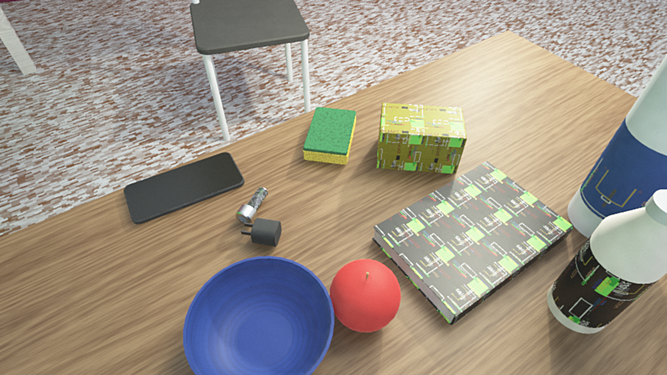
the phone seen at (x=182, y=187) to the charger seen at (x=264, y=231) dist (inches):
6
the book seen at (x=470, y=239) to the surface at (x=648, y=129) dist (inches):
8
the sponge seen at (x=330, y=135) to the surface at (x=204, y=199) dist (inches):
8
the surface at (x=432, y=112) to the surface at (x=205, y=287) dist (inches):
15
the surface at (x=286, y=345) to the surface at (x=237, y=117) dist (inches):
67
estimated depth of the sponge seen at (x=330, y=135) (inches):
25
